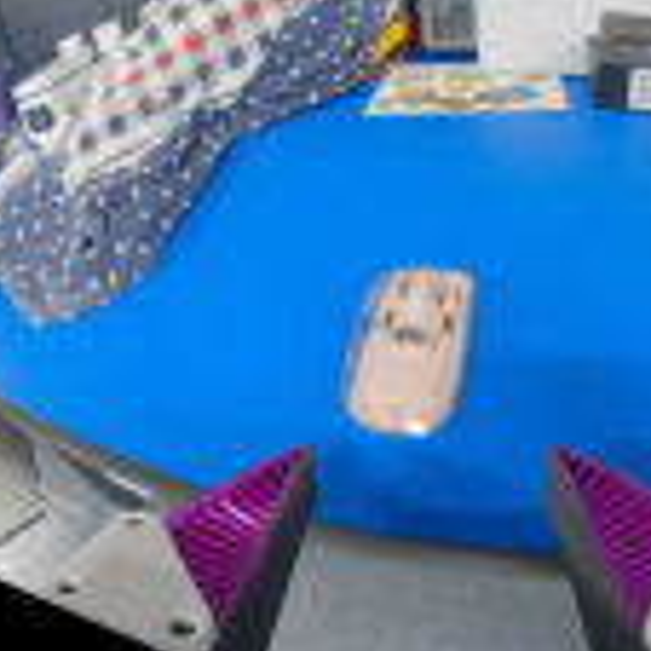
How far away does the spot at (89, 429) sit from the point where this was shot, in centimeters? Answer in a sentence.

The spot at (89, 429) lies at roughly 29.0 cm from the camera.

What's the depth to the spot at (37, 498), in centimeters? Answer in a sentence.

The distance from the camera to the spot at (37, 498) is 100.4 cm.

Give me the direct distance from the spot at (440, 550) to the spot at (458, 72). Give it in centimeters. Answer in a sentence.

The Euclidean distance from the spot at (440, 550) to the spot at (458, 72) measures 53.6 cm.

